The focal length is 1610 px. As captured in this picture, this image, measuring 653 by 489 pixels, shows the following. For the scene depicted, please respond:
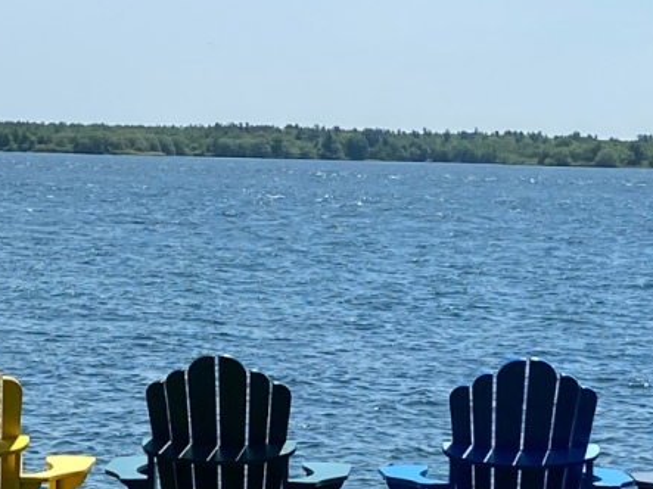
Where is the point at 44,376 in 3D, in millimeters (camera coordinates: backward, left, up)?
(-22749, 4013, -1877)

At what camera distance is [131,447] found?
1729 cm

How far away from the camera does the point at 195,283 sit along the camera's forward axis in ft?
130

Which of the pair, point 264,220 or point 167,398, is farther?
point 264,220

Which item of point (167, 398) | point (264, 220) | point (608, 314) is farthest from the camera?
point (264, 220)

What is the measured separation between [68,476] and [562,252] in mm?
49969

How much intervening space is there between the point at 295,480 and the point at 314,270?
124 feet

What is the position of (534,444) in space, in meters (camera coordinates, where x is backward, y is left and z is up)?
(-6.81, -0.88, -0.84)

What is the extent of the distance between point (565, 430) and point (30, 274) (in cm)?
3507

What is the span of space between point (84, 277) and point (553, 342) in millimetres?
14285

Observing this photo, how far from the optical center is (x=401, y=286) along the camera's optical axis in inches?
1580

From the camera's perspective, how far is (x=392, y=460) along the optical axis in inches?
655

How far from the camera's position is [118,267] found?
43.5 metres

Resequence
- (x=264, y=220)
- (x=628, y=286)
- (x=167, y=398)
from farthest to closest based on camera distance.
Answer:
(x=264, y=220) > (x=628, y=286) > (x=167, y=398)

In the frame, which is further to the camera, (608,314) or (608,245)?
(608,245)

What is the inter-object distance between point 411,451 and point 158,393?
11.0 m

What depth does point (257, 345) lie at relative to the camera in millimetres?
27374

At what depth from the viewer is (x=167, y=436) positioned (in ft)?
22.3

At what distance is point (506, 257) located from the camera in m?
53.7

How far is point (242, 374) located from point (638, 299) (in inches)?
1316

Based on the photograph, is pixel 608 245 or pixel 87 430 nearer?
pixel 87 430

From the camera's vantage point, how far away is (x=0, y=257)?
46.8m

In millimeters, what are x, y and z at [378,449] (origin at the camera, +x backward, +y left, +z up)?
(-17537, -563, -2245)
